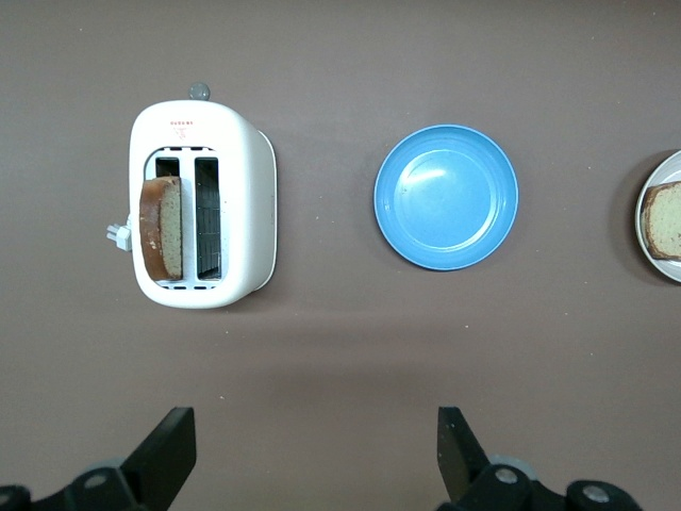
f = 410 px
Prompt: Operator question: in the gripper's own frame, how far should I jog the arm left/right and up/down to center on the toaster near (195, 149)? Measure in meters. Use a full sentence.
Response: In the tool frame, pointing the fingers straight at the toaster near (195, 149) calls for a shift of 0.15 meters to the left and 0.15 meters up.

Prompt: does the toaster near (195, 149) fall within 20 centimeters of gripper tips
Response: no

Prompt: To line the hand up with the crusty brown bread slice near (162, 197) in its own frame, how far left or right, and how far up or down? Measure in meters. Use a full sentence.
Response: The alignment correction needed for the crusty brown bread slice near (162, 197) in the gripper's frame is 0.16 meters to the left and 0.10 meters up.

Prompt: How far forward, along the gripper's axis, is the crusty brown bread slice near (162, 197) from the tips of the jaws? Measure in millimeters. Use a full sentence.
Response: Along where the gripper points, the separation between its tips and the crusty brown bread slice near (162, 197) is 235 millimeters.

